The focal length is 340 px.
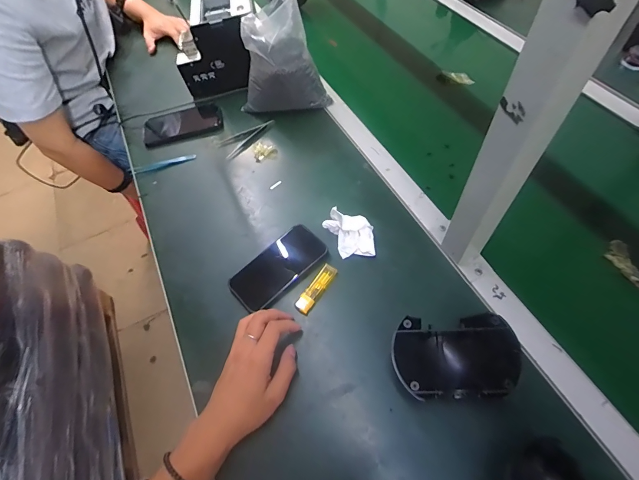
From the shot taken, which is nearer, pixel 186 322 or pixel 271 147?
pixel 186 322

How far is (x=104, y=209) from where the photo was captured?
1655 millimetres

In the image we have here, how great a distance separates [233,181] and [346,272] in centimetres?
27.8

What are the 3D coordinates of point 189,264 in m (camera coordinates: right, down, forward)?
(-0.209, 0.039, 0.551)

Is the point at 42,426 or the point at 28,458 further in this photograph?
the point at 42,426

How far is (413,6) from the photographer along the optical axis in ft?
4.52

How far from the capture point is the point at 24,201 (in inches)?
64.82

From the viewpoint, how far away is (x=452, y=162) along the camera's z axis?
0.61m

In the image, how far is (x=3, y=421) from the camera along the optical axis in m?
0.64

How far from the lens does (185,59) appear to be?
718mm

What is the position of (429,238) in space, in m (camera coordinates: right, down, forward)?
(0.167, -0.002, 0.522)

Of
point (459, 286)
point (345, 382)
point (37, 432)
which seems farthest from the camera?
point (37, 432)

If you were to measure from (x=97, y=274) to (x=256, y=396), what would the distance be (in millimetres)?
1357

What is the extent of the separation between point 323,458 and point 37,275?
0.91 metres

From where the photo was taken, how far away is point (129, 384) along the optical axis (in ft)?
3.93

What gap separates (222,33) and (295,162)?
29.6 cm

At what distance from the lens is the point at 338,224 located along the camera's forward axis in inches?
20.95

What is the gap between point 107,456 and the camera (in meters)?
0.86

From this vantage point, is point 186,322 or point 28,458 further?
point 28,458

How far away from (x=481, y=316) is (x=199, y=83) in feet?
2.35

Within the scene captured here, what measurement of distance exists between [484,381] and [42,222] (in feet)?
6.35

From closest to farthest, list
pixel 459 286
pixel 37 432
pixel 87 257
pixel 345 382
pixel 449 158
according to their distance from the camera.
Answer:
pixel 345 382 < pixel 459 286 < pixel 449 158 < pixel 37 432 < pixel 87 257

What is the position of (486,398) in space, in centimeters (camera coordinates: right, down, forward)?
(18.0, 17.0, 37.0)
